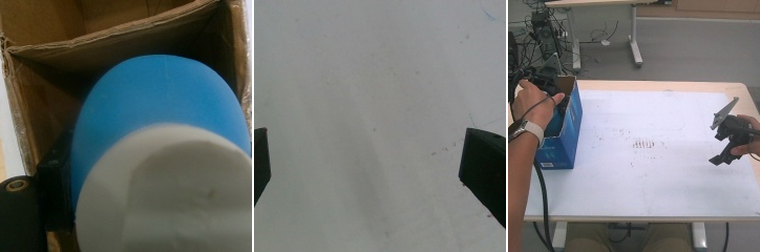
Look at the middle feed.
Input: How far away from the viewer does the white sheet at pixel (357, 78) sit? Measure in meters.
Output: 0.206 meters.
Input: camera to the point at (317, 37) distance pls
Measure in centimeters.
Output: 20.1 centimeters.
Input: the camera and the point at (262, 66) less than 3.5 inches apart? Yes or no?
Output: No.
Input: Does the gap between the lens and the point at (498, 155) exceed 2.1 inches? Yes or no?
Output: Yes.
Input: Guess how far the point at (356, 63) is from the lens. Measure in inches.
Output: 8.1 inches.
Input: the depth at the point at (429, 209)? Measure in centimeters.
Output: 21.3 centimeters.
